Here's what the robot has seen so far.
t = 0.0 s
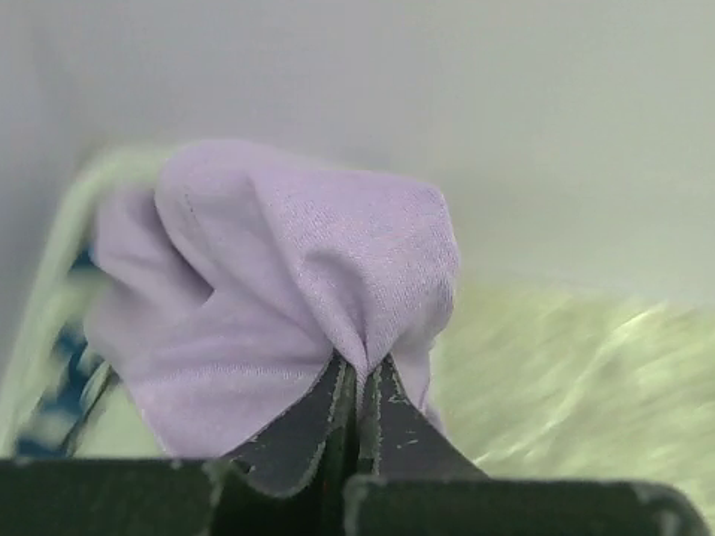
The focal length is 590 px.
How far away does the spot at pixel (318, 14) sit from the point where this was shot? 11.9 inches.
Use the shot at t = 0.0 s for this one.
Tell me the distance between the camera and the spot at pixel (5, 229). I'd estimate 13.6 inches.
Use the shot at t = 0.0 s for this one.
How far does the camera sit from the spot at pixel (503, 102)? That's 13.5 inches.
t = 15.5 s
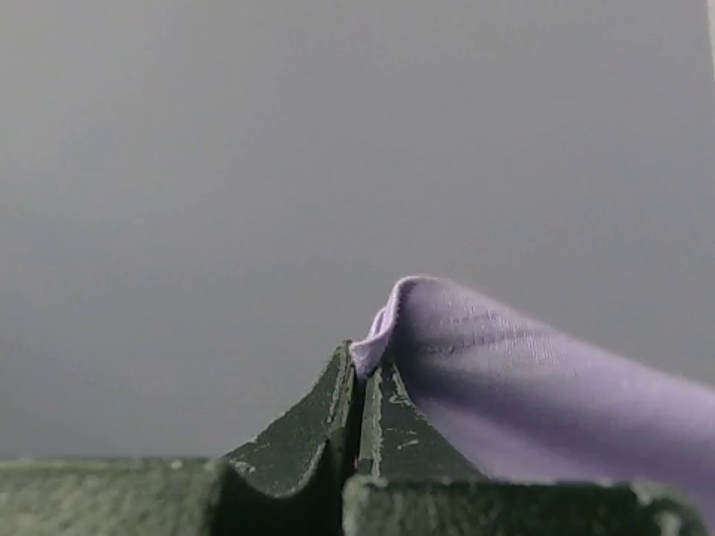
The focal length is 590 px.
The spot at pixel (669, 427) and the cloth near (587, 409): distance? Roughly 1.0 inches.
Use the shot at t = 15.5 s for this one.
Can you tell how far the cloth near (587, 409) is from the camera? Estimated at 6.6 inches.
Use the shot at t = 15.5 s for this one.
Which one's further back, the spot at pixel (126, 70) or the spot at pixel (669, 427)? The farther one is the spot at pixel (126, 70).
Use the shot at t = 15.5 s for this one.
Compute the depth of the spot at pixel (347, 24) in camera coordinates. Close to 32.6 inches.
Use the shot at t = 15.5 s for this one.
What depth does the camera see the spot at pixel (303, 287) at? 32.8 inches.
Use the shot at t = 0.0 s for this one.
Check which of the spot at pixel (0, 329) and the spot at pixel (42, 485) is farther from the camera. The spot at pixel (0, 329) is further away.
